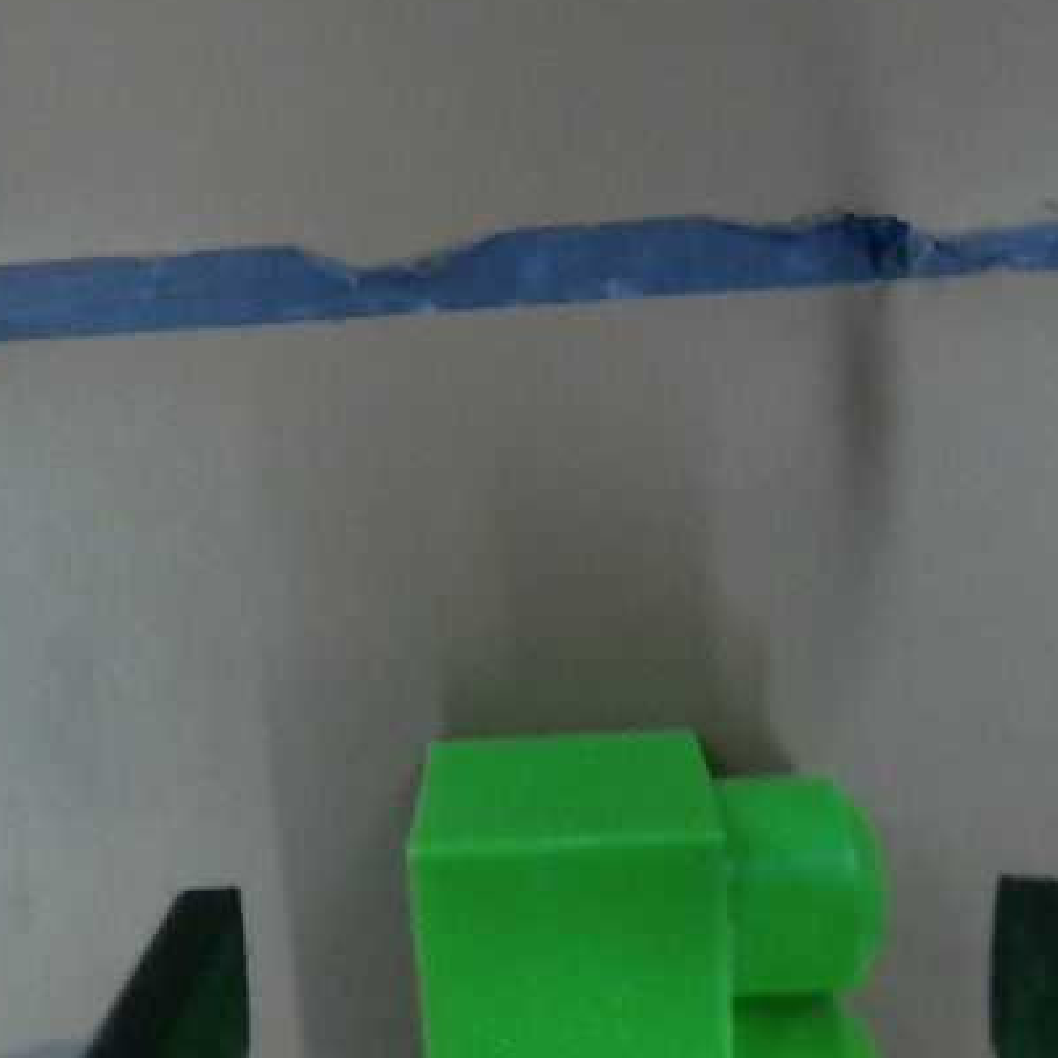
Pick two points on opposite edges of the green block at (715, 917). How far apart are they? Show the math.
True size ≈ 5.8 cm
Edges: (413, 917), (882, 917)
Size in the image = 882 − 413 = 469 px
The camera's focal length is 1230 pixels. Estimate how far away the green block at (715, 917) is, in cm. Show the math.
Depth = focal length × true size ÷ size in the image = 1230 × 5.8 ÷ 469 = 15.2 cm
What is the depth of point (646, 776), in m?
0.160
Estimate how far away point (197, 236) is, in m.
0.162
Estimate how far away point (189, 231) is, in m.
0.162
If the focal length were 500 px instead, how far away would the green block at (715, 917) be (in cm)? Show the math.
Depth = focal length × true size ÷ size in the image = 500 × 5.8 ÷ 469 = 6.2 cm
